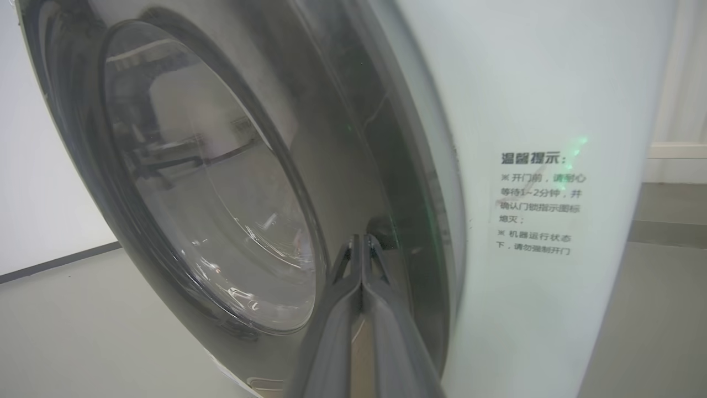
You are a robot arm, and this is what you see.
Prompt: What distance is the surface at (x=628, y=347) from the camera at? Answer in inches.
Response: 18.9 in

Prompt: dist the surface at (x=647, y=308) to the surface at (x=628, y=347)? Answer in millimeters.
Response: 130 mm

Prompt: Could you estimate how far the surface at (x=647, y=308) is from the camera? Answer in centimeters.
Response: 53.7 cm

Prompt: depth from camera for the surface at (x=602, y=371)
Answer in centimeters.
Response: 45.8 cm

